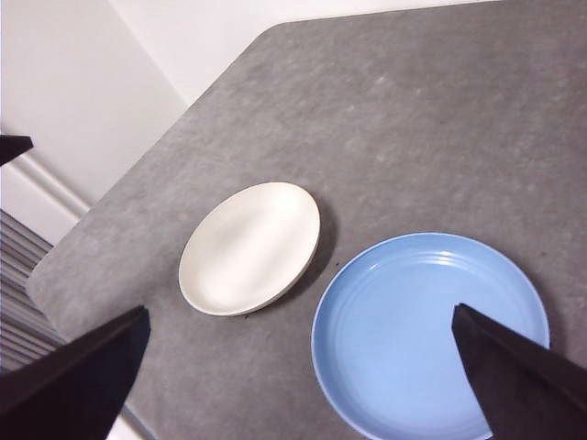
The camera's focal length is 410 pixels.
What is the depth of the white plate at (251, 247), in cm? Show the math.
Actual span ≈ 19.7 cm
Edge pixels: (193, 307), (307, 193)
Apparent span = sqrt((307 - 193)^2 + (307 - 193)^2) = 161 px
Distance = focal length * actual span / apparent span = 410 * 19.7 / 161 = 50.2 cm
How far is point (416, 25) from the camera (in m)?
0.707
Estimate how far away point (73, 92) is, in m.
1.261
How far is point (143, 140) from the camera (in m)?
1.470
